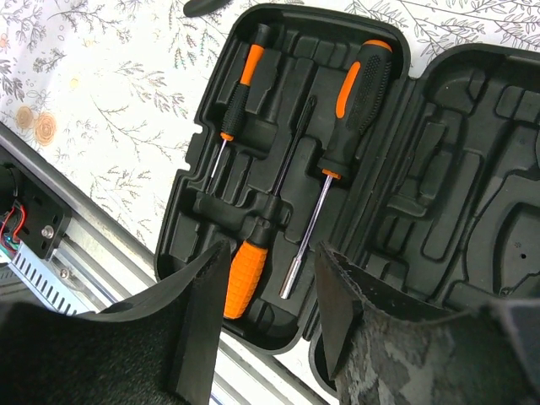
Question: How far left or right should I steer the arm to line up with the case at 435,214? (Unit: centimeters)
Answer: right 11.4

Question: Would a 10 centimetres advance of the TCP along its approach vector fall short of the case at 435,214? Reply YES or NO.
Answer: NO

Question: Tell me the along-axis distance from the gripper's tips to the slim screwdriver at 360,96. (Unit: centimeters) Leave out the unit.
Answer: 12.0

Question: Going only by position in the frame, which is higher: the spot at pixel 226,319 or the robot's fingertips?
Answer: the robot's fingertips

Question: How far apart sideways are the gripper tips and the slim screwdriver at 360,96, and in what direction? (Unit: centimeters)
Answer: right 6.0

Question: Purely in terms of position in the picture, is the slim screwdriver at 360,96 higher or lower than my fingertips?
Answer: higher

